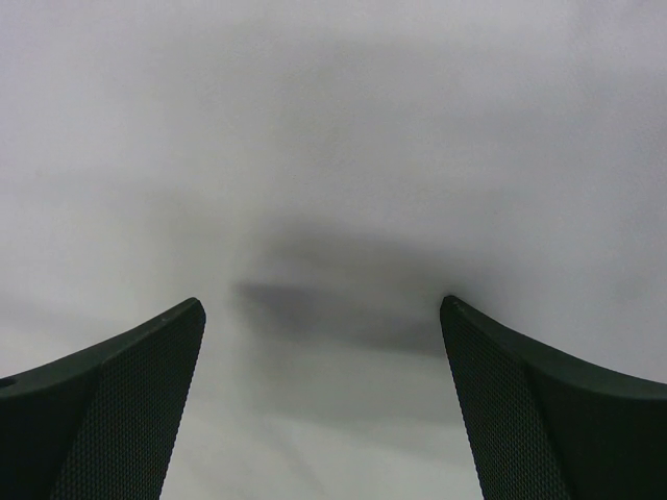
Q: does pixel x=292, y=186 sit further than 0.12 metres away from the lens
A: Yes.
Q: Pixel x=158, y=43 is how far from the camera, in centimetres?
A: 14.8
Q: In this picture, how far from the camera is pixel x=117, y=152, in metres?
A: 0.163
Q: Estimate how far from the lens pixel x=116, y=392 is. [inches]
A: 3.5
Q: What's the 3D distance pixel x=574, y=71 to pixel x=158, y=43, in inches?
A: 5.6
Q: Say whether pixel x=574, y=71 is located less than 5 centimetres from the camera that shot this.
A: No.
